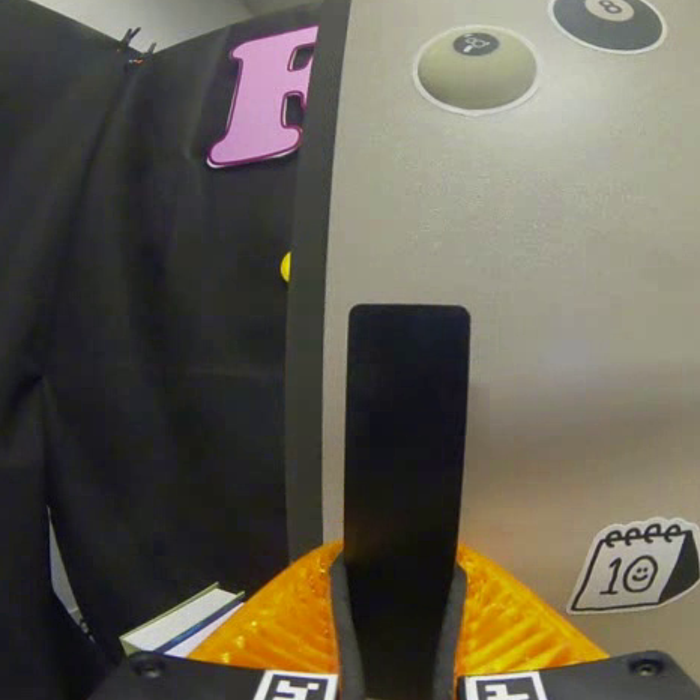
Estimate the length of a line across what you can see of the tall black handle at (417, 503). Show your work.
Real span ≈ 3.0 cm
Opposite edges: (344, 500), (461, 505)
Apparent span = √((461 - 344)² + (505 - 500)²) = 117 px
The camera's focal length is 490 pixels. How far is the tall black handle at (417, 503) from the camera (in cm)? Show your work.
Depth = focal length · real span / apparent span = 490 · 3.0 / 117 = 12.6 cm
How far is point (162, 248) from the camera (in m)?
0.704
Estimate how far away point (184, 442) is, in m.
0.673
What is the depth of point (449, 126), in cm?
14.7
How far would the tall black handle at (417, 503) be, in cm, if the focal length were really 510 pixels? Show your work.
Depth = focal length · real span / apparent span = 510 · 3.0 / 117 = 13.1 cm
